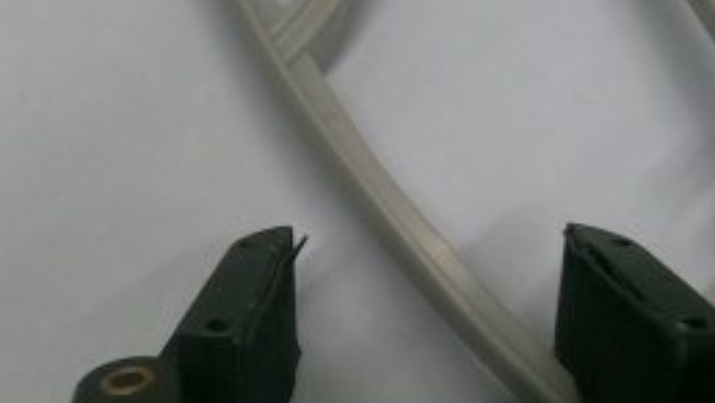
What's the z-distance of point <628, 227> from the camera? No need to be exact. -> It's roughly 5 inches from the lens.
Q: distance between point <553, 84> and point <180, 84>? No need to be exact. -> Roughly 3 inches in a straight line.
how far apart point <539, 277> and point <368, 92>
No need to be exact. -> They're about 2 inches apart.
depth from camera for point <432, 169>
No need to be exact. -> It's about 5 inches away.
